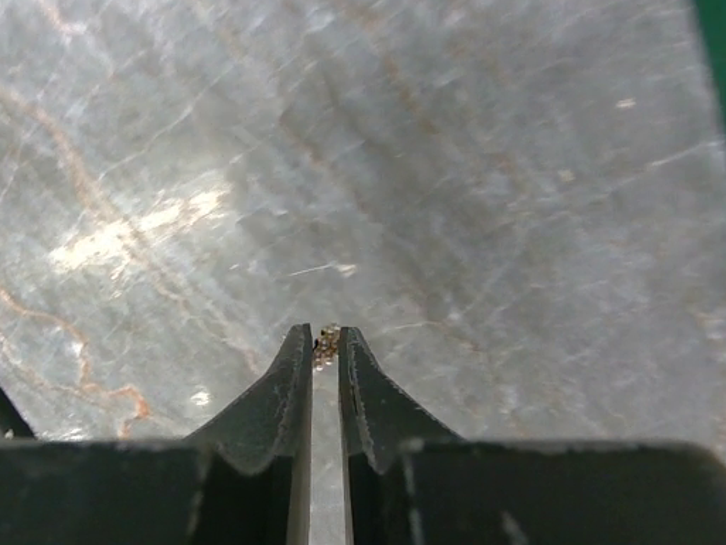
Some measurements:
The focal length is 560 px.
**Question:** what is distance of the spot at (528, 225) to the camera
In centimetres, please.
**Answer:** Around 17.8 centimetres

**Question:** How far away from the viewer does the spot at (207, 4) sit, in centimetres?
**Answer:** Around 14.0 centimetres

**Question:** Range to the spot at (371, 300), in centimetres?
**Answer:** Around 18.3 centimetres

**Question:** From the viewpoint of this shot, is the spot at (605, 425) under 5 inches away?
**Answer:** Nope

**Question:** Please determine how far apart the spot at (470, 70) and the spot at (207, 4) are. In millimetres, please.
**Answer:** Around 74 millimetres

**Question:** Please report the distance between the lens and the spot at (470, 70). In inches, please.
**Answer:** Around 6.1 inches

